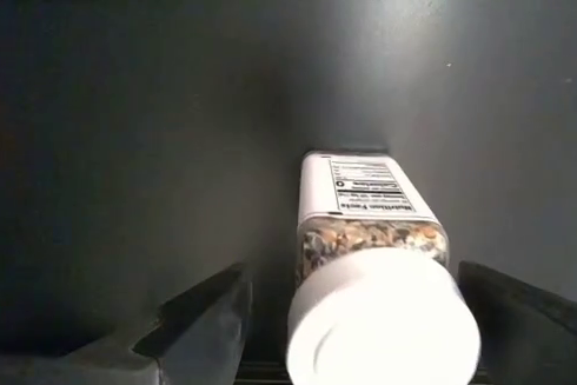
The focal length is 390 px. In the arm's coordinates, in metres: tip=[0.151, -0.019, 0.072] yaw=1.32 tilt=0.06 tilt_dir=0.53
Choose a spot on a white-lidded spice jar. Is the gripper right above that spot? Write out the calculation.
White-lidded spice jar: pixel (383, 331)
Where the gripper would land: (360, 282)
Gap right in the picture: about -0.001 m
Gap up in the picture: about 0.011 m (measured parallel to the ground, though from here the point appears below the landing spot)
Picture right, in the arm's axes = (cos(yaw), sin(yaw)) = (cos(1.32), sin(1.32)) = (0.248, 0.969)
Picture up, in the arm's axes = (-sin(yaw), cos(yaw)) = (-0.969, 0.248)
Move = gap right * picture right + gap up * picture up = -0.001 * (0.248, 0.969) + 0.011 * (-0.969, 0.248) = (-0.011, 0.002) m
Goal = tip + move = (0.151, -0.019) + (-0.011, 0.002) = (0.140, -0.017) m
Distance to move = sqrt((-0.011)^2 + 0.002^2) = 0.011 m
Lined up (within 0.02 m)? 0.011 < 0.02, so yes
